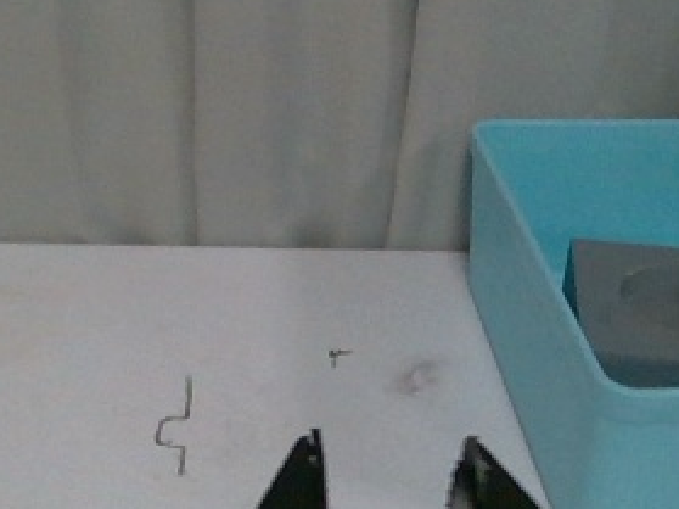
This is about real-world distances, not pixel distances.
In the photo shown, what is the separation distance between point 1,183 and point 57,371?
139 millimetres

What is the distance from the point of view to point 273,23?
522 mm

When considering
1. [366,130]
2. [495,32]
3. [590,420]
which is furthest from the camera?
[366,130]

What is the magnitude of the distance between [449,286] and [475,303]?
28mm

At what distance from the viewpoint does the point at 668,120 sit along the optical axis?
56.1cm

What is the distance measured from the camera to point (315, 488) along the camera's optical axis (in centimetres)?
9.0

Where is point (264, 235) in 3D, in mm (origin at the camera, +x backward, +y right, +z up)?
(-616, -48, 12)

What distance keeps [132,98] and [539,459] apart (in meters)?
0.296

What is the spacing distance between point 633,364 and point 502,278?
0.104m

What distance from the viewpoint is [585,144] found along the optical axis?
56.0 centimetres

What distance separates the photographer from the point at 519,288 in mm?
469

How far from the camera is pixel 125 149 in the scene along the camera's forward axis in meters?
0.573

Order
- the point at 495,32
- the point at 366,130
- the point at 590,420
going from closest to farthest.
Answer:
the point at 590,420 → the point at 495,32 → the point at 366,130

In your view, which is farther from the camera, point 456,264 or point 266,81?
point 456,264

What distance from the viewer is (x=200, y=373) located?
0.514 m

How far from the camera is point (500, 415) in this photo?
1.632 ft

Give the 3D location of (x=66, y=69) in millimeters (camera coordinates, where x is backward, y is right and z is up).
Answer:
(-536, -153, 104)

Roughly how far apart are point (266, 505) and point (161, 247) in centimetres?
54.1

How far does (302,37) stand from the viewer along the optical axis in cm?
53.0

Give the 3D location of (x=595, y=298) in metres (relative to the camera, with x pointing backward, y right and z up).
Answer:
(-0.443, 0.114, -0.019)

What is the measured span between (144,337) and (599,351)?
25.0cm
